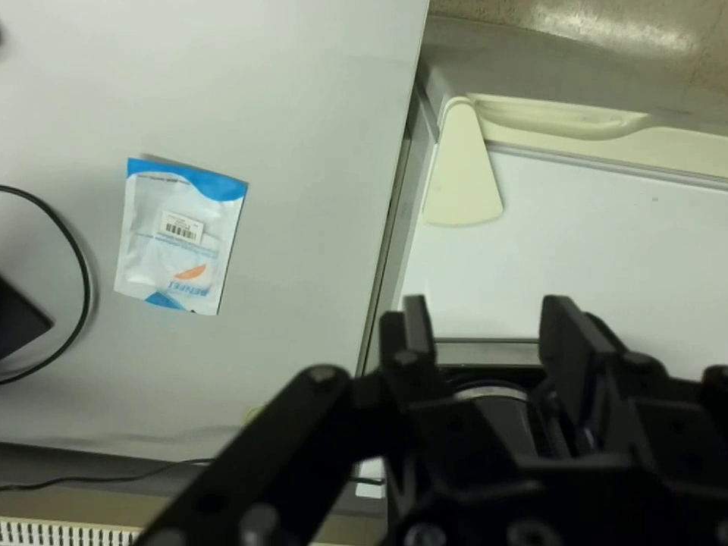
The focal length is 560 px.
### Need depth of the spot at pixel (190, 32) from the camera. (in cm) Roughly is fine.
60 centimeters

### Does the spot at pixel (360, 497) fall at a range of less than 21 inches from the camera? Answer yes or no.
No

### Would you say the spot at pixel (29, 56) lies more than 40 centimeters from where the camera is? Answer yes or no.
Yes

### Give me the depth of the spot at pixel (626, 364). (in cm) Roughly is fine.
12 centimeters

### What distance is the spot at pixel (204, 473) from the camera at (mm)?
93 millimeters

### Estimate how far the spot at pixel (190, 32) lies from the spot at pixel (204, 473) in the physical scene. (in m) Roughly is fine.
0.60 meters

